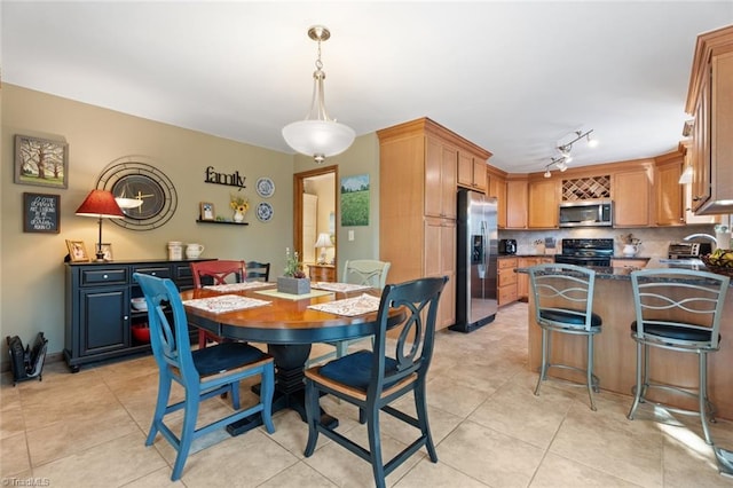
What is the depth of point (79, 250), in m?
3.031
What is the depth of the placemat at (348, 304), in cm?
179.0
